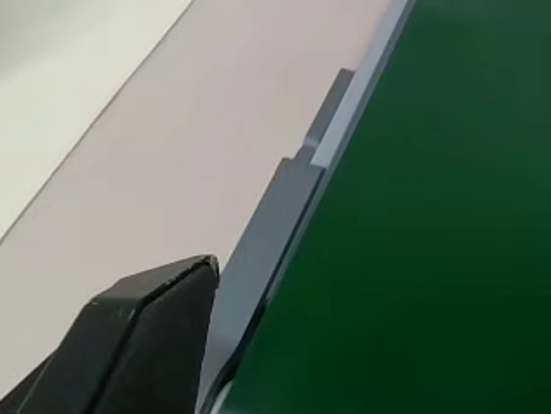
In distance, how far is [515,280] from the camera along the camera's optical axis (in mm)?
163

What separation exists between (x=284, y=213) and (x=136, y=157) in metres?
0.131

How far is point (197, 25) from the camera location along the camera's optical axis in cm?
34.5

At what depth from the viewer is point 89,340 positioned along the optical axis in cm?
7.4

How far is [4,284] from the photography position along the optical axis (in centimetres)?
26.4

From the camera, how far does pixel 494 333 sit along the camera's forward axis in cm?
15.5

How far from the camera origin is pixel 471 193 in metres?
0.182

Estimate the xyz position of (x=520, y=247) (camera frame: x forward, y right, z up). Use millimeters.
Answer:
(169, 63, -10)

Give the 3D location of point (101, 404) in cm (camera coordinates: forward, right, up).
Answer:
(6.6, -1.6, -1.9)

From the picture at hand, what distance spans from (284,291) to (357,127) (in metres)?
0.059

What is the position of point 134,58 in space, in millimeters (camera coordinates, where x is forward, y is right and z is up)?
(334, -64, 68)

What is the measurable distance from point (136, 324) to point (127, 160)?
0.743 feet

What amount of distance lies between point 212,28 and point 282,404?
23.2cm

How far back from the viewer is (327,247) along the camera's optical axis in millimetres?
176

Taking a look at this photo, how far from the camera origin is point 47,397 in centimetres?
6.7

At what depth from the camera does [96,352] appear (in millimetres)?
72
